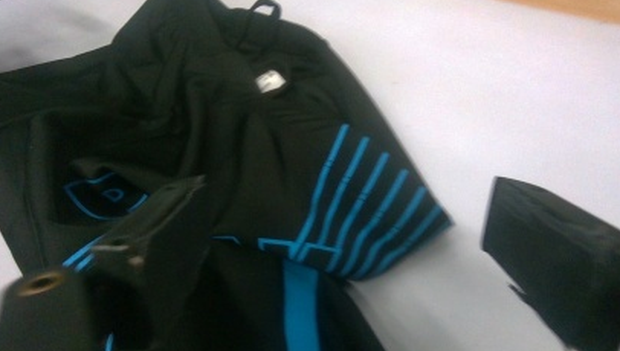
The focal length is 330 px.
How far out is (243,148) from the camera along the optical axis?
215mm

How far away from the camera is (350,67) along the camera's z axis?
266mm

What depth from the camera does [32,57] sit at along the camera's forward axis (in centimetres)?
33.2

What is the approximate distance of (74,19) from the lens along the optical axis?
370mm

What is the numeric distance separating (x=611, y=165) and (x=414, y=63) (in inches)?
5.58

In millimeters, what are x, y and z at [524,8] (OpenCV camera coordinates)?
(187, -146, 285)

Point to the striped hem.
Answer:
(356, 214)

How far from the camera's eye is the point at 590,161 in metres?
0.191

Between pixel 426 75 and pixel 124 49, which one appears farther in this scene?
pixel 124 49

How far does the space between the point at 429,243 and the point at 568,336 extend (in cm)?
10.8

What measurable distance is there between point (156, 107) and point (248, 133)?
0.082 m

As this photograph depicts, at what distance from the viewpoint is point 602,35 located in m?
0.252

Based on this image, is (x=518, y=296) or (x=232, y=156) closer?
(x=518, y=296)

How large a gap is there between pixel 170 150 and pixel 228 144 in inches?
1.58

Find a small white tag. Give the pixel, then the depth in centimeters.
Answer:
(269, 83), 25.1 centimeters

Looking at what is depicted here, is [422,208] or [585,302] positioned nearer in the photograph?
[585,302]

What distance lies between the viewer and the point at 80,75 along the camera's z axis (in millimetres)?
281

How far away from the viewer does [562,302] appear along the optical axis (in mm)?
67

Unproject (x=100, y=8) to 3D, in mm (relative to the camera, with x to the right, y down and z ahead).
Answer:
(-241, -192, 379)
